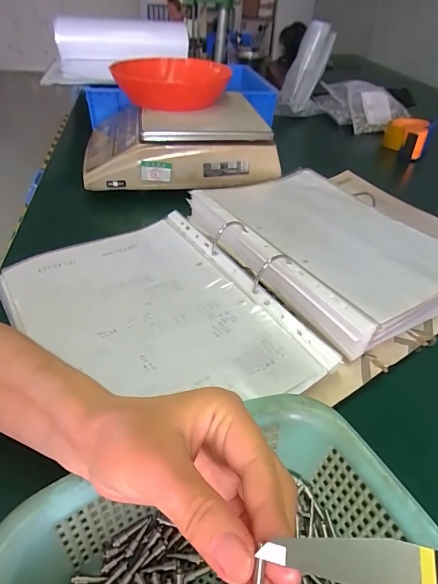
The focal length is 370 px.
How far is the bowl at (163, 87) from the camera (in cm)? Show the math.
Edges: (111, 73), (231, 73)
True size: about 20.5 cm
Apparent size = 231 - 111 = 120 px
Depth = focal length * true size / apparent size = 370 * 20.5 / 120 = 63.2 cm
